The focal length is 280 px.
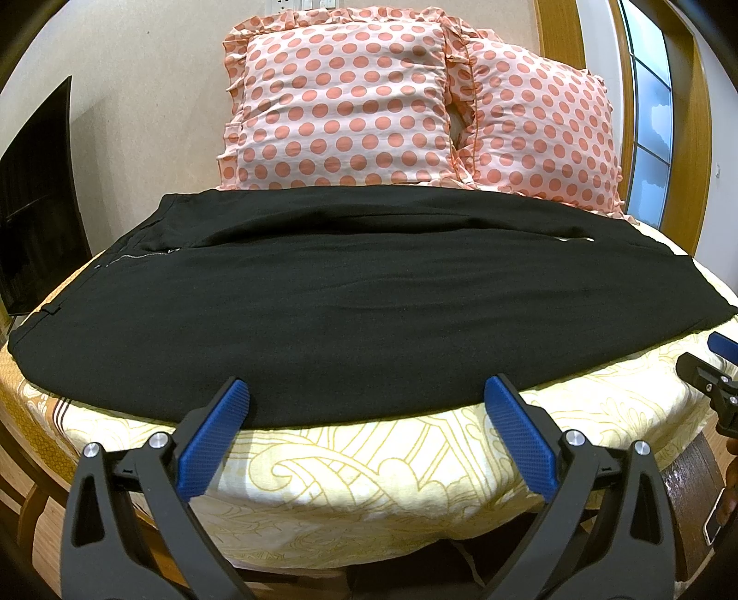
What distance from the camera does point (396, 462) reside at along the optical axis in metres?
0.093

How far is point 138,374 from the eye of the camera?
0.114m

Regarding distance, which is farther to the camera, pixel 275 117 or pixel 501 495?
pixel 275 117

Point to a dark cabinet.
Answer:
[36, 203]

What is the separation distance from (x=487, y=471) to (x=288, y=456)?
7.6 cm

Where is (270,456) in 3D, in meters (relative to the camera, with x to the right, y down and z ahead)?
(-0.038, 0.059, 0.093)

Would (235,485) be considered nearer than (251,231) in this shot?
Yes

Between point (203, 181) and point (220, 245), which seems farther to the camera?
point (203, 181)

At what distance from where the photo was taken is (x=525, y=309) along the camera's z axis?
6.03 inches

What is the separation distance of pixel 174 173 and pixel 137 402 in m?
0.723

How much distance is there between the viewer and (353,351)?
131mm

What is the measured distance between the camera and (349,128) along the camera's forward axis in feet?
1.439

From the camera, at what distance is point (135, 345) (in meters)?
0.132

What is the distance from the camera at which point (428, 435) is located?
0.103 m

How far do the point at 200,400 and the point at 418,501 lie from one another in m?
0.102

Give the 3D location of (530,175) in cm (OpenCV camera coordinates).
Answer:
(31.9, -25.0, 44.9)

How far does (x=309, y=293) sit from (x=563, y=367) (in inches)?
6.01

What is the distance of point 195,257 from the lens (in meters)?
0.221
